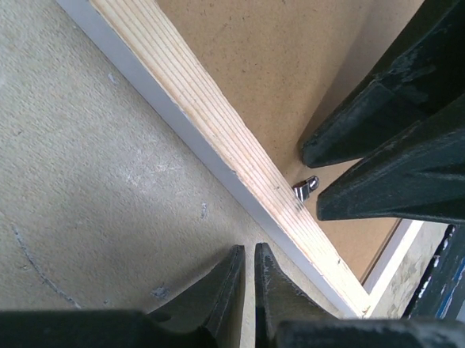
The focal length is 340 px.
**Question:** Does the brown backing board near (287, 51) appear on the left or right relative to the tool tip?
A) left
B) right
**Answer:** B) right

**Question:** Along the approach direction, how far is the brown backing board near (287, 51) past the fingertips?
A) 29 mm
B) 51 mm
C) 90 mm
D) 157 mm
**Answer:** B) 51 mm

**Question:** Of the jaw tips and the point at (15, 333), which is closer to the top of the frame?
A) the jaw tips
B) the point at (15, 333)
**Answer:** A) the jaw tips

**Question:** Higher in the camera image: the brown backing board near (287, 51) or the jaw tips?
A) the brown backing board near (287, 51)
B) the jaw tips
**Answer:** A) the brown backing board near (287, 51)

